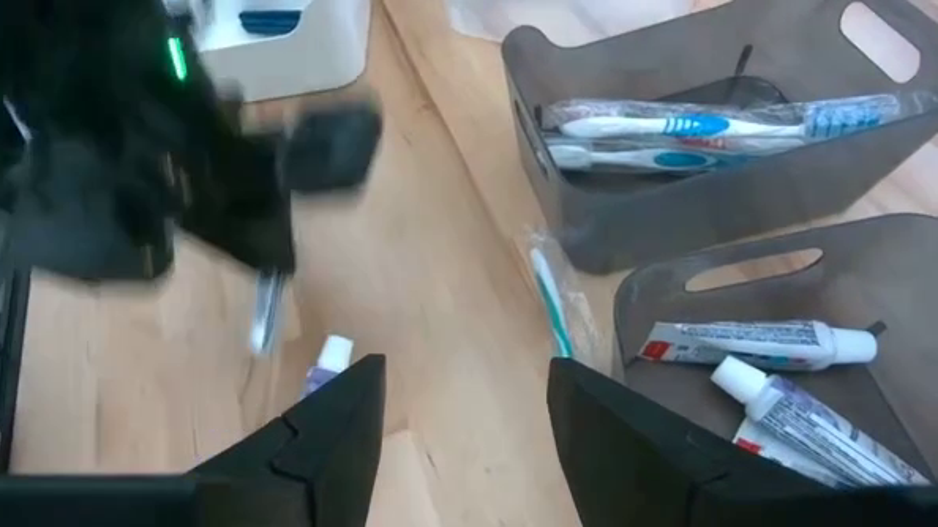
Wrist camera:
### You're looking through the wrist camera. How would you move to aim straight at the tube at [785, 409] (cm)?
Translate 14.6 cm right and 7.3 cm down.

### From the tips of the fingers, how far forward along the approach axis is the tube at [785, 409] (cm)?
The tube at [785, 409] is 9.5 cm ahead.

